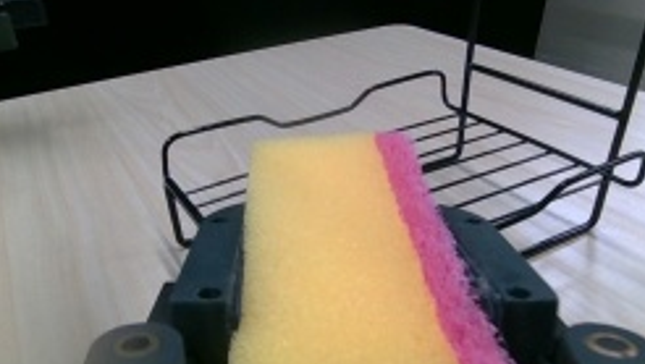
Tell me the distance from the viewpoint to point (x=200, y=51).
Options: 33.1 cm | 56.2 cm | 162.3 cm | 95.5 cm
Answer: 95.5 cm
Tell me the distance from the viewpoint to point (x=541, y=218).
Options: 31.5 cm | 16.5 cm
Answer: 31.5 cm
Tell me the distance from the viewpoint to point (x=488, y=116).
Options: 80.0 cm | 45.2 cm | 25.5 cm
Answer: 45.2 cm
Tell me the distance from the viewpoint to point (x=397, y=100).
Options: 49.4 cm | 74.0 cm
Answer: 49.4 cm
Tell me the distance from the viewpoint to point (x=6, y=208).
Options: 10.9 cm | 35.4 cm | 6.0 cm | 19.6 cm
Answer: 35.4 cm
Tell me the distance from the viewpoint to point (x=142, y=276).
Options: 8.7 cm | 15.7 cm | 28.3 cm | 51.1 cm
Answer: 28.3 cm
